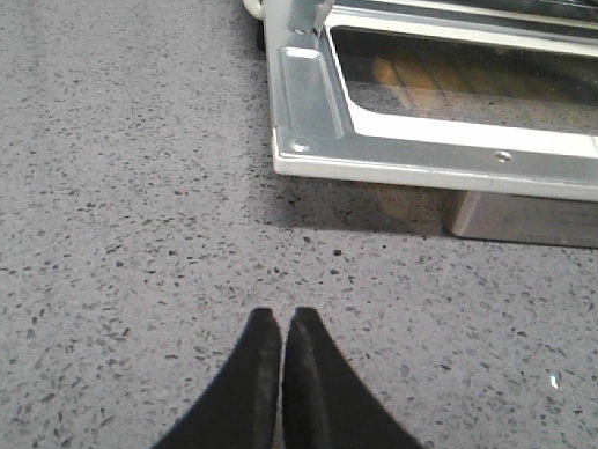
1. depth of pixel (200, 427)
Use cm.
It's about 7.4 centimetres away.
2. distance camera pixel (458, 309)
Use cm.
Its depth is about 19.2 centimetres.
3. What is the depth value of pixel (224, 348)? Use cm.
16.7 centimetres, roughly.
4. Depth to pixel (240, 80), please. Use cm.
Looks like 30.8 centimetres.
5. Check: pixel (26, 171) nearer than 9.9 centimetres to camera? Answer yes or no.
no
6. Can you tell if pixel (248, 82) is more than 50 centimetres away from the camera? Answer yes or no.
no
